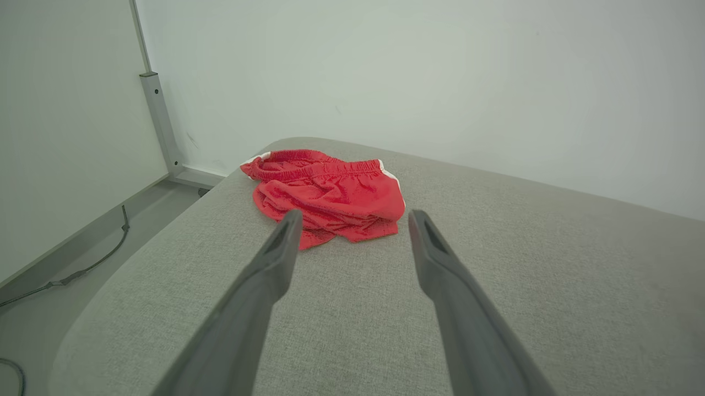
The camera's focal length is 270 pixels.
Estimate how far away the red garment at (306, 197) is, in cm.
31.1
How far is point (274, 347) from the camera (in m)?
0.208
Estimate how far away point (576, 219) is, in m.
0.365
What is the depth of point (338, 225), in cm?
28.0
